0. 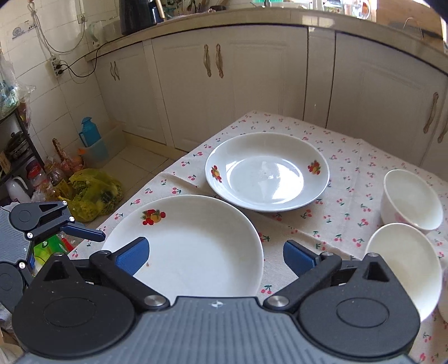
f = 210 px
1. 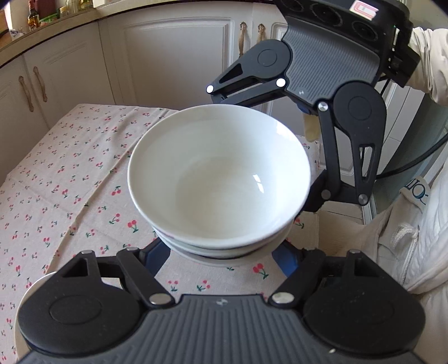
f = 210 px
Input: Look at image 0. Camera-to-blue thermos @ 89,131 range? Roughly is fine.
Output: Depth: 129 cm.
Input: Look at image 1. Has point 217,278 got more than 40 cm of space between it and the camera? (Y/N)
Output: N.
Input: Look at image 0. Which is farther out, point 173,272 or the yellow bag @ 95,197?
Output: The yellow bag @ 95,197.
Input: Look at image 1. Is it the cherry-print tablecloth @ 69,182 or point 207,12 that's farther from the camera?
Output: Point 207,12 is deeper.
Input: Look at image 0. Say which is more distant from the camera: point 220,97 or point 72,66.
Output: Point 72,66, I'd say.
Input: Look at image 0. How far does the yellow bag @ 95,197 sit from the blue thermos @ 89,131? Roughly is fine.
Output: Just about 62 cm.
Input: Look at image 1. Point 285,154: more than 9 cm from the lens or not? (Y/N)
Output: Y.
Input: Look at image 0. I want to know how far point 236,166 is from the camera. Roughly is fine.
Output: Maybe 34 cm.
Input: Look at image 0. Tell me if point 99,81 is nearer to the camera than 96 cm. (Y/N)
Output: N.
